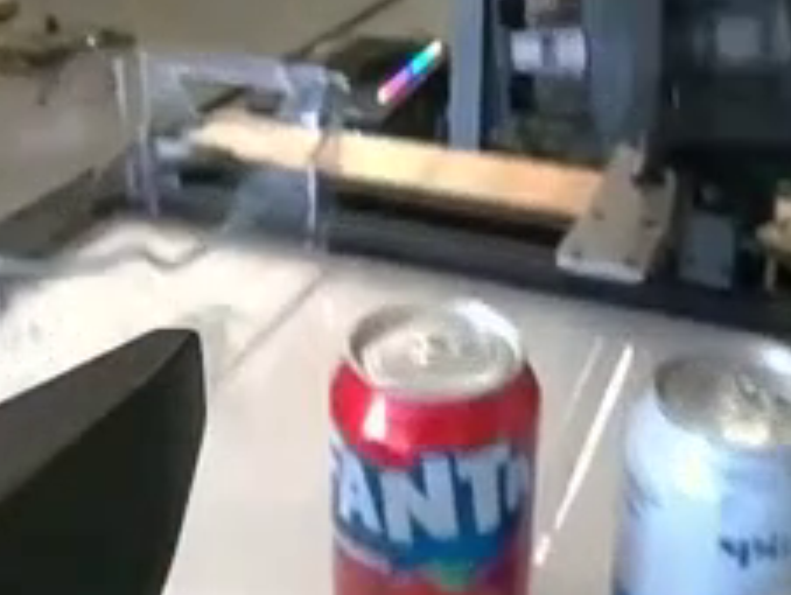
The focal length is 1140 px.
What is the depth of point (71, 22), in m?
3.786
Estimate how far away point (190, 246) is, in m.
0.673
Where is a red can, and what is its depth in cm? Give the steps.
Pixel: (435, 390)
Endpoints: (334, 505), (533, 505)
Size in the image = 533 - 334 = 199 px
Real size: about 6.2 cm
Distance = focal length * real size / size in the image = 1140 * 6.2 / 199 = 35.5 cm
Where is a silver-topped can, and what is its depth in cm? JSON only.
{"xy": [736, 439], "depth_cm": 31.0}
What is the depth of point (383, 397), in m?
0.333
